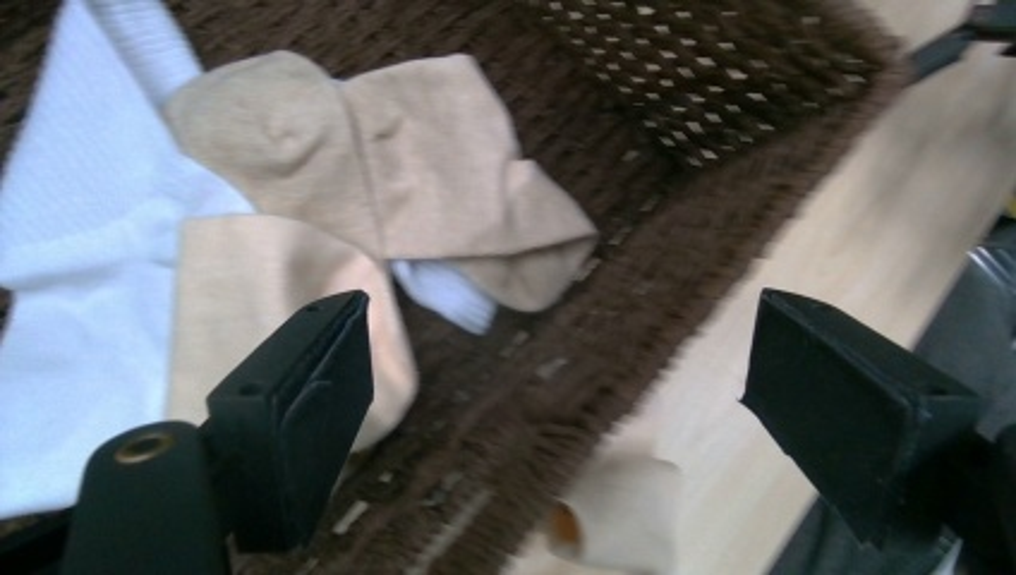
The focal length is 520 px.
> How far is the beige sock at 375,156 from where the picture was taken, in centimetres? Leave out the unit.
20.6
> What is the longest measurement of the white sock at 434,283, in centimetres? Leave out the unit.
4.7
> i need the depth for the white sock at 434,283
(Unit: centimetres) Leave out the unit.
21.8
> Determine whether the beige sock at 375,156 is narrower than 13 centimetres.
yes
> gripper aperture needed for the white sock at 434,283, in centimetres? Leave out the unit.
1.9
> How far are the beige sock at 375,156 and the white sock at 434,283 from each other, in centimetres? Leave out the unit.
5.6
